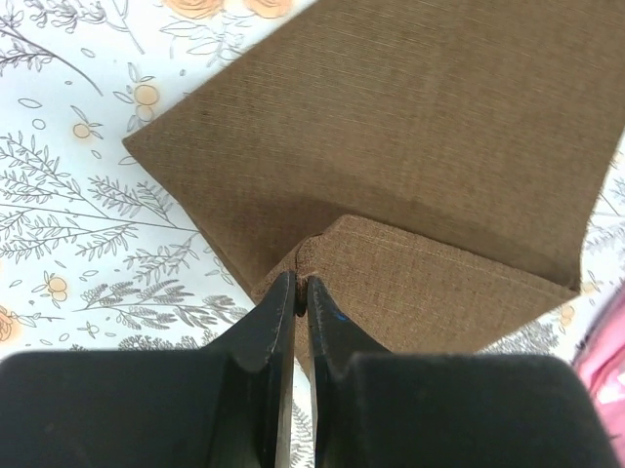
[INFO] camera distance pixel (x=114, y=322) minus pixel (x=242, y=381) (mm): 204
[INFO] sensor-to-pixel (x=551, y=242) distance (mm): 270
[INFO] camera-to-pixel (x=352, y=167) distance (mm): 238
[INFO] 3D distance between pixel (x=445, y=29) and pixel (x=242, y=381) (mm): 241
